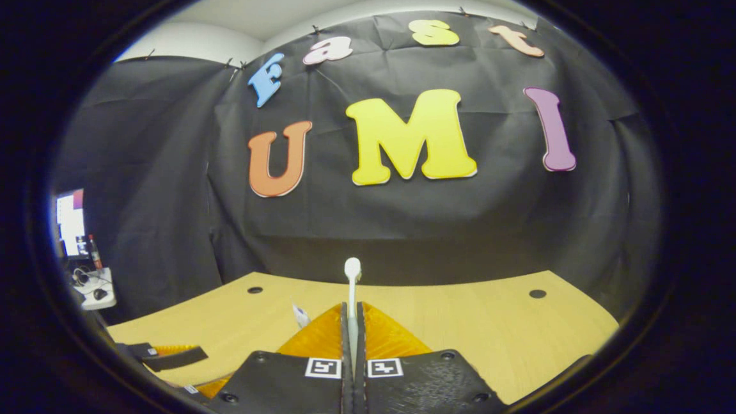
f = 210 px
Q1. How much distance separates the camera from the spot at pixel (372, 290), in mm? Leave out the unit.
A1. 556

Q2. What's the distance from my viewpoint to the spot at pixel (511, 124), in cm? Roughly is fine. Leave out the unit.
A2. 44

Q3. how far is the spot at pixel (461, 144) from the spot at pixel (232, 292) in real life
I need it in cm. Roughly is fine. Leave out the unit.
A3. 87

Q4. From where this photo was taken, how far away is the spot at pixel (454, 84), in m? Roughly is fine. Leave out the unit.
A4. 0.50

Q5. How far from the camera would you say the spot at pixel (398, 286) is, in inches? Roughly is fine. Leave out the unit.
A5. 22

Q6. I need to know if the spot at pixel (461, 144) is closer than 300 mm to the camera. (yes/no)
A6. No

